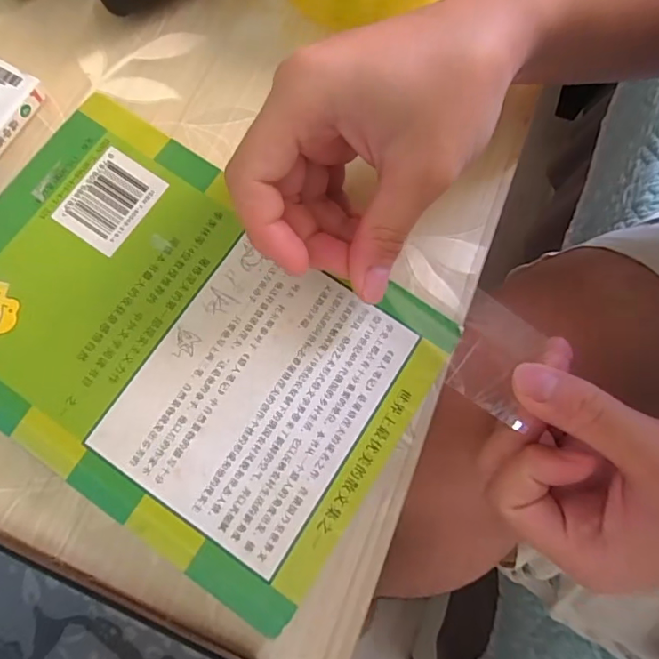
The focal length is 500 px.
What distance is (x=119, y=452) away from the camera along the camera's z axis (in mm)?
209

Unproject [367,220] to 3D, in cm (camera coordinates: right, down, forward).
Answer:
(1.5, -4.4, 19.6)

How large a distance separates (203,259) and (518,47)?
0.152 metres

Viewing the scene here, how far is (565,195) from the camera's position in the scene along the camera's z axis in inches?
30.34

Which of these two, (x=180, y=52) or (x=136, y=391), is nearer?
(x=136, y=391)

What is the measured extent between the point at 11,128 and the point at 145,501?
193 mm

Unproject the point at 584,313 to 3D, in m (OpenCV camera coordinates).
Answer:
(0.149, -0.011, 0.301)

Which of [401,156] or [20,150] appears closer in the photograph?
[401,156]

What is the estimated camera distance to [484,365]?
0.222m

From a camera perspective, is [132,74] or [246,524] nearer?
[246,524]

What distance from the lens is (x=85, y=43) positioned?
0.850ft

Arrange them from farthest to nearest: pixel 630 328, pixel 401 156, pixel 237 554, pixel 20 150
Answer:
pixel 630 328, pixel 20 150, pixel 237 554, pixel 401 156

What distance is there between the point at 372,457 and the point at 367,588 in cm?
5.5

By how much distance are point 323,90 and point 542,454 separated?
16.6 cm

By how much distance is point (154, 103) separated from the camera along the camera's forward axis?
0.254 meters

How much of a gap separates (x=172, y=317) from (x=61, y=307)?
49 millimetres

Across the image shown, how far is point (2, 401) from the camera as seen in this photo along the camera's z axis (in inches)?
8.27

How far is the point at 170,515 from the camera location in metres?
0.207

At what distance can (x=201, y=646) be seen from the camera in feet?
0.675

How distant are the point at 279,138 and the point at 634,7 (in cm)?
16.7

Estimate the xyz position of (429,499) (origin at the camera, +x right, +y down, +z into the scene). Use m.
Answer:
(0.058, 0.097, 0.312)

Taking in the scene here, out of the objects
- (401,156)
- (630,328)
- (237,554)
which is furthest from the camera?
(630,328)

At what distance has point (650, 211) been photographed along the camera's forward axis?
0.548 metres
